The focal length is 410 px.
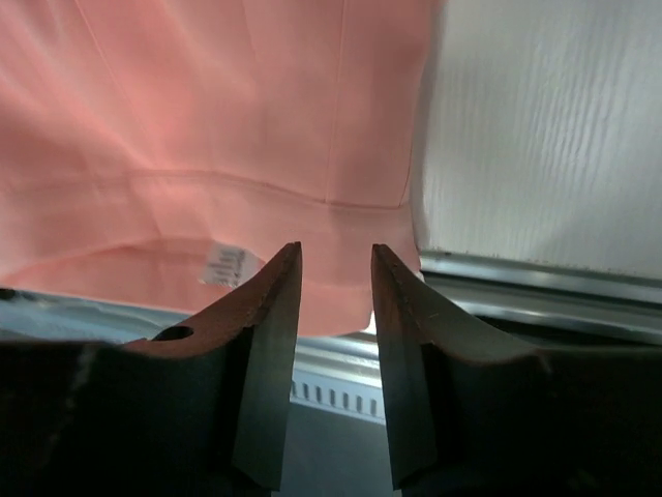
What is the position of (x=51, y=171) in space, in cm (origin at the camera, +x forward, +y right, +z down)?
(25.2, -18.9, -3.9)

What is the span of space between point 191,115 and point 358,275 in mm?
134

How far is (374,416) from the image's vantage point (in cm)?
30.7

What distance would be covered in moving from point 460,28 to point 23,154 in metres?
0.275

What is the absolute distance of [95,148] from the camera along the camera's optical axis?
0.809ft

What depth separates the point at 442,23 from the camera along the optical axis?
0.190 m

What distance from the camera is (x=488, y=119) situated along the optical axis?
0.205 m

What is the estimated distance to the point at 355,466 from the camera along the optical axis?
13.19 inches

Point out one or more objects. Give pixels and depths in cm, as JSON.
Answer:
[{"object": "metal rail", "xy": [538, 300], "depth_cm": 24.2}, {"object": "white label", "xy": [223, 265], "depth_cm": 25.5}]

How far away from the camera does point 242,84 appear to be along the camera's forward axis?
212mm

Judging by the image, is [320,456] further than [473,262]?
Yes

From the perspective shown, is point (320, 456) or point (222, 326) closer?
point (222, 326)

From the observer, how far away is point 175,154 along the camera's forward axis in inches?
9.44

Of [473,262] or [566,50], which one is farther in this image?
[473,262]

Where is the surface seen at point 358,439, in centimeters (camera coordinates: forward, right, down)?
(32.1, 1.9, 17.6)

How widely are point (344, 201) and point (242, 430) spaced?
6.51 inches

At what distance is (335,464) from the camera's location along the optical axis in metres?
0.341

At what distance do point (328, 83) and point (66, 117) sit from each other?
0.549 feet
